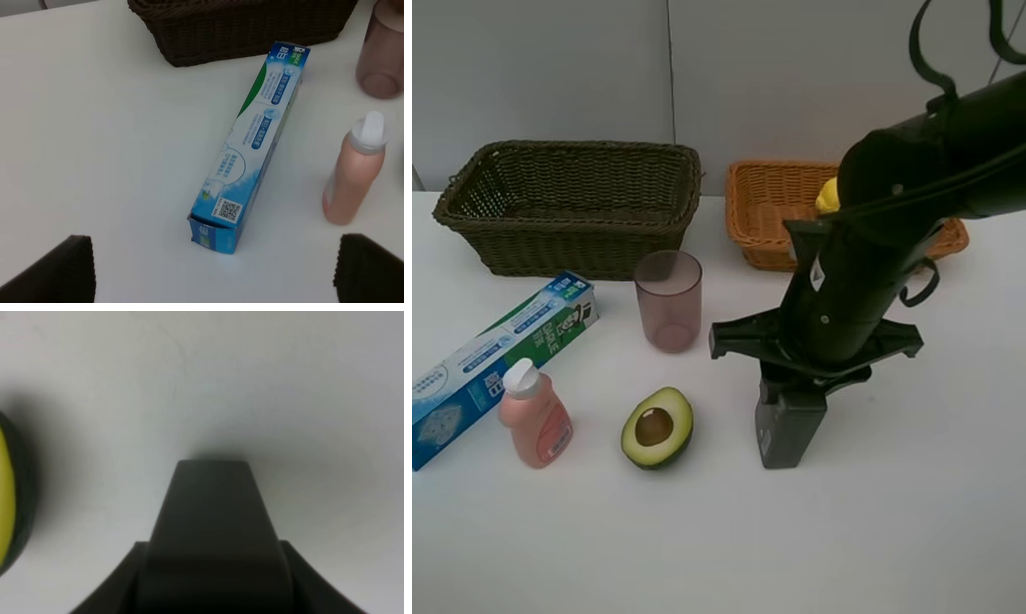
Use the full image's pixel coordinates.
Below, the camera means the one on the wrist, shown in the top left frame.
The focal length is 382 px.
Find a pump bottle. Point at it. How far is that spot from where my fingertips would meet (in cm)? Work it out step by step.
Where the fingertips would meet: at (216, 247), depth ≈ 12.4 cm
Pump bottle: at (354, 177), depth ≈ 30.0 cm
Forward = object depth - fingertip depth = 30.0 - 12.4 = 17.6 cm
Right of the fingertips ≈ 11.2 cm
Down from the fingertips ≈ -1.2 cm
Total distance = √(forward² + right² + down²) = √(17.6² + 11.2² + (-1.2)²) = 20.9 cm
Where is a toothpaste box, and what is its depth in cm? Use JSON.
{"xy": [252, 142], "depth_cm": 35.4}
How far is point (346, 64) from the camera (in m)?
0.488
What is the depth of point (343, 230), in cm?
36.2
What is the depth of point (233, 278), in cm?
34.0
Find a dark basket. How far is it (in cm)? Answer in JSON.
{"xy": [246, 26], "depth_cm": 45.8}
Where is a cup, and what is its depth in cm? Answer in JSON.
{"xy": [382, 47], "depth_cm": 39.9}
